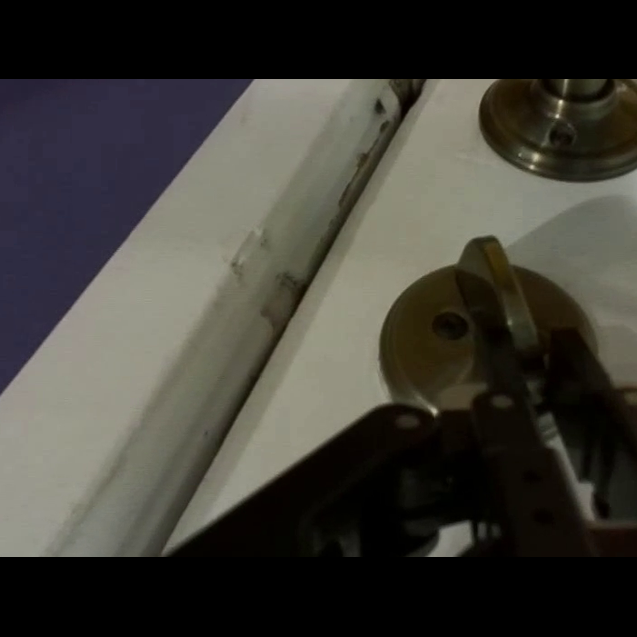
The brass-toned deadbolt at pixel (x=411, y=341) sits 19 centimetres from the camera.
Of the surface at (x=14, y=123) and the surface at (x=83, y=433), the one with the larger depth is the surface at (x=14, y=123).
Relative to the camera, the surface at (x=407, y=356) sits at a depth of 19 centimetres.
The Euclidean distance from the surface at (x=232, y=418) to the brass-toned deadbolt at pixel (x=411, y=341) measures 6 centimetres.
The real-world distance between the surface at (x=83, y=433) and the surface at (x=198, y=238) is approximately 7 centimetres.
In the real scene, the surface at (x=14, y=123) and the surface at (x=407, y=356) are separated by 20 centimetres, point to point.
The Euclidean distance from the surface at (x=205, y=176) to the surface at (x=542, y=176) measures 12 centimetres.
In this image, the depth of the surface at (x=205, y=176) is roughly 23 centimetres.
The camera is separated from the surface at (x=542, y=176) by 24 centimetres.
